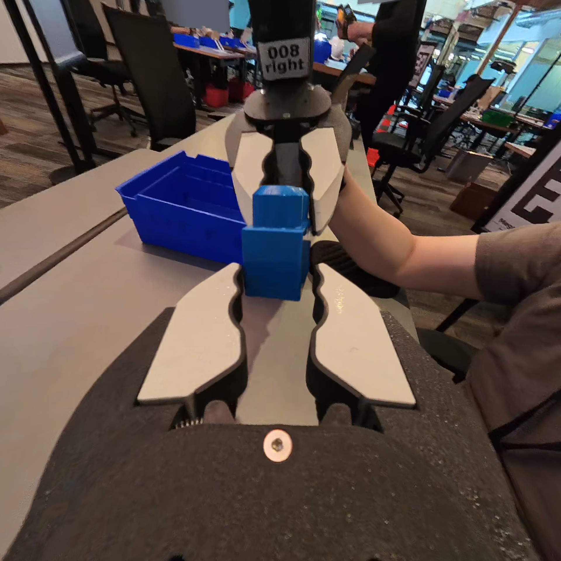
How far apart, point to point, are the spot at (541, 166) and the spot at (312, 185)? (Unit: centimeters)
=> approximately 73.6 cm
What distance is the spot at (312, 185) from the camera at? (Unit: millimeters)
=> approximately 161 mm
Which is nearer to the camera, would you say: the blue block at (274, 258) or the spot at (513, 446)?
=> the blue block at (274, 258)
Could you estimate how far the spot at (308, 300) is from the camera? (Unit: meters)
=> approximately 0.404 m
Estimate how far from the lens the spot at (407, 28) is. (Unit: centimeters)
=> approximately 141.6 cm
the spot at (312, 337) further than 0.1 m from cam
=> no
